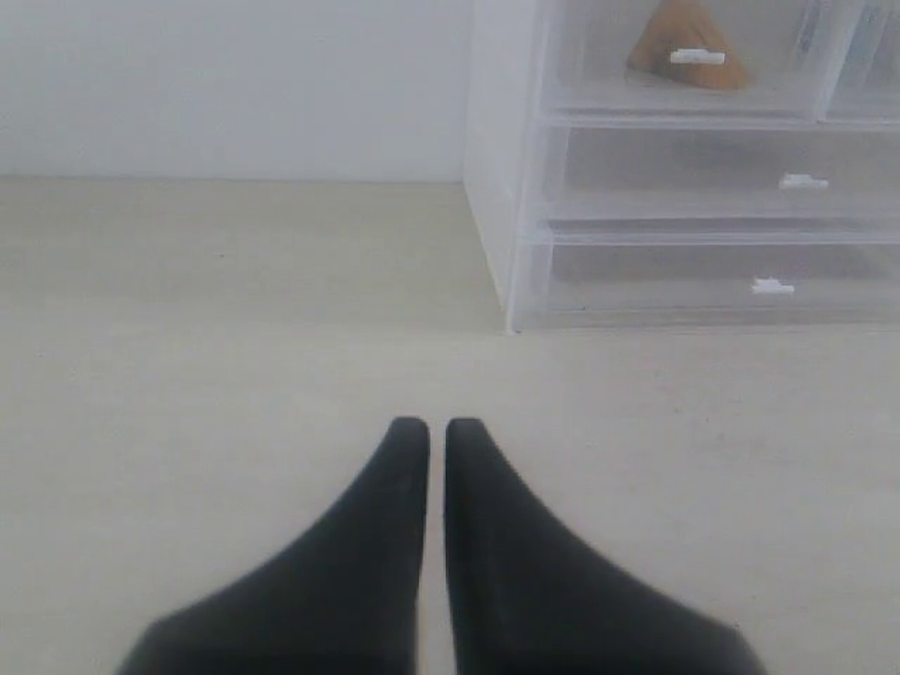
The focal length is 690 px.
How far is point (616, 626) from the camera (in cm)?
5.5
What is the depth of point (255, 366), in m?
0.435
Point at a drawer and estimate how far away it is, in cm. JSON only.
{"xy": [601, 172], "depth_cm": 43.7}
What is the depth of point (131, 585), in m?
0.305
